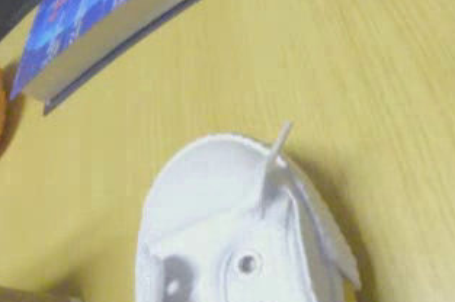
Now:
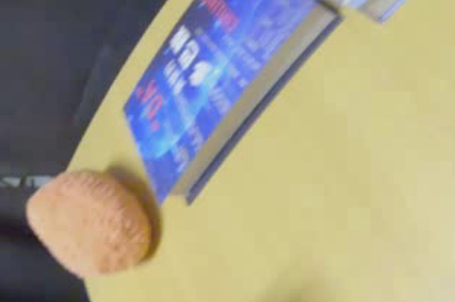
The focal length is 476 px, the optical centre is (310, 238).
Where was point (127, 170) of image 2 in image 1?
[14, 64]
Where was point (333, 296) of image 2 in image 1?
[126, 272]
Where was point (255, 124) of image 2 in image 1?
[149, 35]
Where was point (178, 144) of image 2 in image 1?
[57, 36]
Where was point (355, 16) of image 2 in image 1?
out of view
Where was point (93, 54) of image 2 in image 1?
out of view
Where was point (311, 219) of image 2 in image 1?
[144, 162]
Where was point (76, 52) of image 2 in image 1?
out of view
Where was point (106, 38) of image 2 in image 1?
out of view
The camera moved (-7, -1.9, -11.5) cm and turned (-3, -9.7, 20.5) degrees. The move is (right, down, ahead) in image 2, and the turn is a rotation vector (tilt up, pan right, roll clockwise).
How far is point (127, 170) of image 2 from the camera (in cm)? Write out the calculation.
Match in image 1: (14, 64)
Lens distortion: too large to triangulate
Depth ~ 59.3 cm
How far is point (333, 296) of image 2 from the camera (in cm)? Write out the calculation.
Match in image 1: (126, 272)
Lens distortion: too large to triangulate
Depth ~ 39.5 cm
